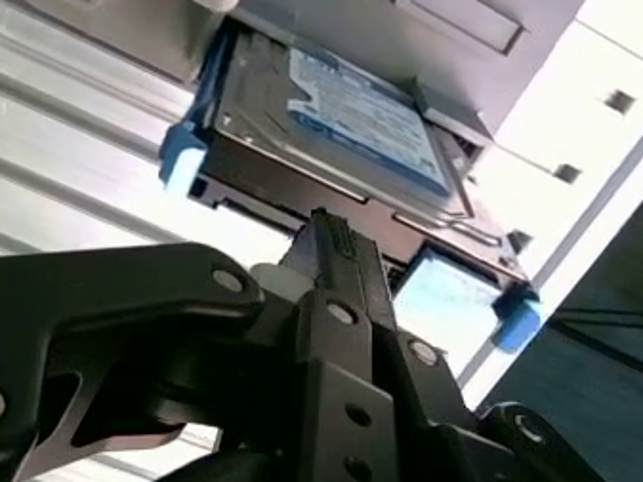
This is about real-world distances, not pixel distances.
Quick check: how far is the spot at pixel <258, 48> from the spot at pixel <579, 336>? ~1030mm
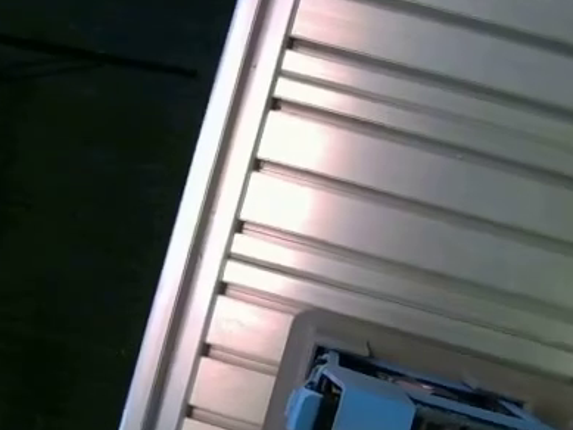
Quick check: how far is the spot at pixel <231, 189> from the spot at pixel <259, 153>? ~28mm
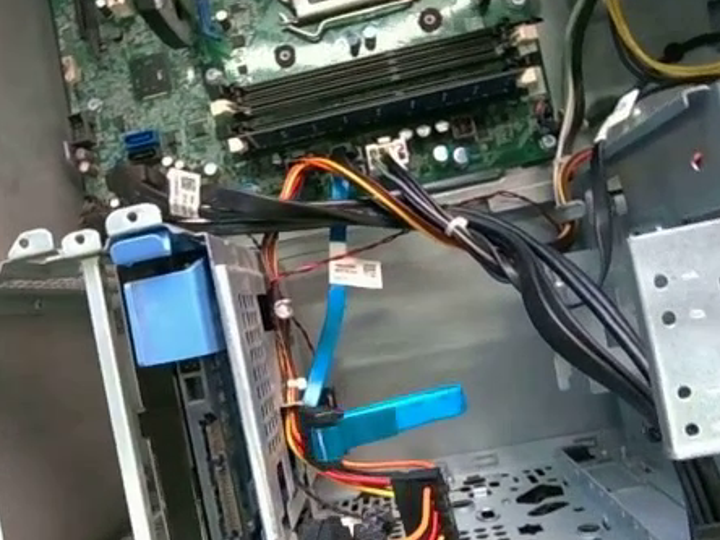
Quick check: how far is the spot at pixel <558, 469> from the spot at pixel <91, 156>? ~284mm
